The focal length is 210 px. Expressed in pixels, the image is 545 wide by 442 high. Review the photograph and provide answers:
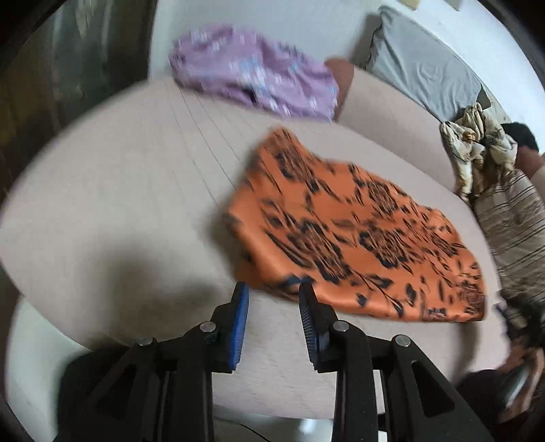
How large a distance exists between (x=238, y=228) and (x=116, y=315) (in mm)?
123

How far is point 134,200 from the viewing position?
19.0 cm

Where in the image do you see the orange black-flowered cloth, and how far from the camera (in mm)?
(358,238), 224 mm

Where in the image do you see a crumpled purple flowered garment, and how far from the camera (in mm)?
(252, 78), 386 mm

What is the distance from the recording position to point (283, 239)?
0.546 feet

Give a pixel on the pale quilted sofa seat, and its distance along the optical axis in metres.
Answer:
(119,190), 0.190 metres

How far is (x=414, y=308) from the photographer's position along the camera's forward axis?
0.174 m

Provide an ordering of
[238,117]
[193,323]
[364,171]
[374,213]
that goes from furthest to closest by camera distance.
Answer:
1. [238,117]
2. [364,171]
3. [374,213]
4. [193,323]

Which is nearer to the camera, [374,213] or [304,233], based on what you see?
[304,233]

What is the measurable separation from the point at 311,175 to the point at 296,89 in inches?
13.62

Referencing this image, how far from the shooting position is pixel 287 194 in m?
0.222

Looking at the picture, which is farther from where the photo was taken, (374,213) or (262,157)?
(374,213)

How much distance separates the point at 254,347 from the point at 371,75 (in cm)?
84.9

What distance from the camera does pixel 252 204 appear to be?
0.178 meters

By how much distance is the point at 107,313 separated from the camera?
120mm

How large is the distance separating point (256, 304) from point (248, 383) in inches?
2.66

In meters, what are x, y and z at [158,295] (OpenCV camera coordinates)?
(-0.091, 0.050, 0.145)

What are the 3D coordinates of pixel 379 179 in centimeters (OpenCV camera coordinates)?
(19.8, -10.0, 34.0)

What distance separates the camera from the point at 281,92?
1.394 ft

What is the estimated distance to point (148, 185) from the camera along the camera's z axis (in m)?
0.208
